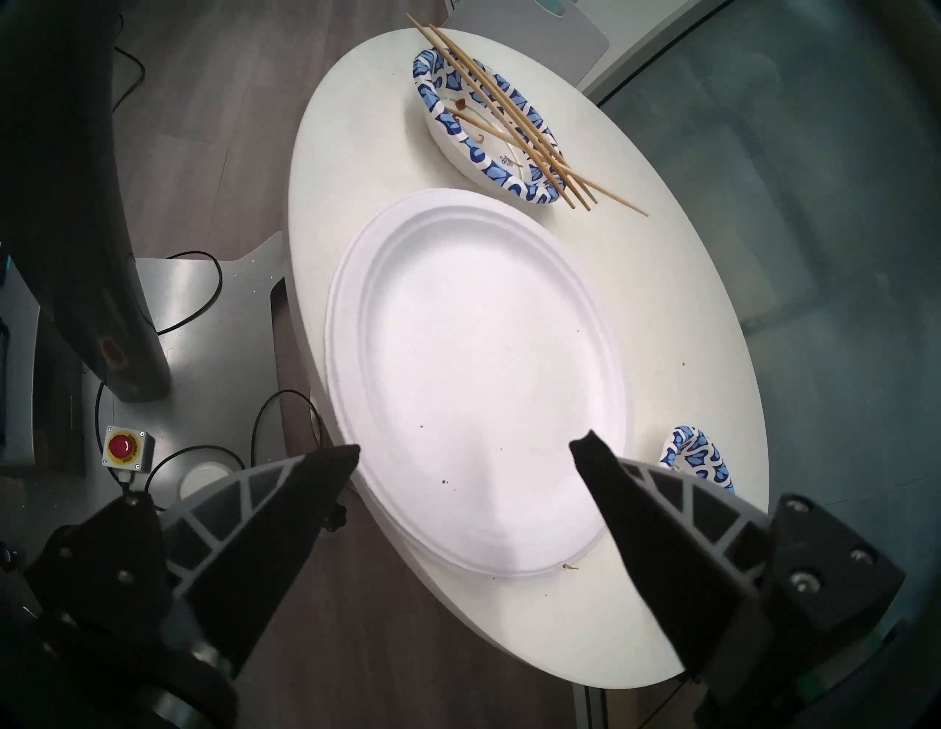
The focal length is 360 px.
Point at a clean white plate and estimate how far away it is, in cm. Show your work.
Pixel: (472, 353)
Opposite edges: (385, 209), (568, 561)
Apparent size = √((568 - 385)² + (561 - 209)²) = 397 px
Real size ≈ 24.7 cm
Distance = focal length × real size / apparent size = 360 × 24.7 / 397 = 22.4 cm
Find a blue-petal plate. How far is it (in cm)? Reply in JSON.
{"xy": [485, 158], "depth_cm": 26.6}
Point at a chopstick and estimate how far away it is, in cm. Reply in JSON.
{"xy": [482, 125], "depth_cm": 33.6}
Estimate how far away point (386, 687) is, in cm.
75.4
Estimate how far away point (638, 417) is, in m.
0.357
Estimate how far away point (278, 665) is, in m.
0.653
